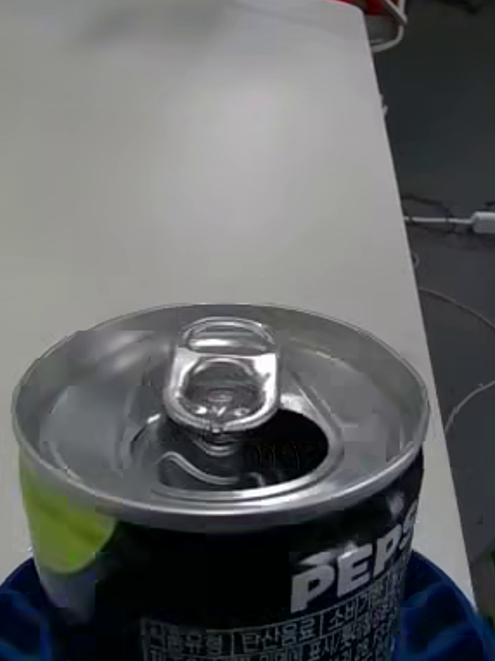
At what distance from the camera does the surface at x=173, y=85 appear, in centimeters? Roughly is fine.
~48 cm
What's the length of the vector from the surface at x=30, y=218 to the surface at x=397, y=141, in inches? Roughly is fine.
~99 in
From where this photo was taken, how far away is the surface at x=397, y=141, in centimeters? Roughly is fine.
~264 cm
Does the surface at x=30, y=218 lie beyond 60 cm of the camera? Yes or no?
No
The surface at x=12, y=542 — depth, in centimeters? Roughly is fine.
~18 cm
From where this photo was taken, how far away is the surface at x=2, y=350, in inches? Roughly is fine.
~9 in
